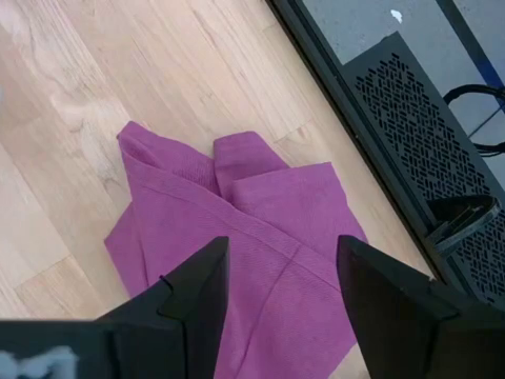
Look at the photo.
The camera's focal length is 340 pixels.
sideways move to the purple-magenta cloth near (239, 220): Left 0.019 m
forward end effector travel left to the purple-magenta cloth near (239, 220): 0.130 m
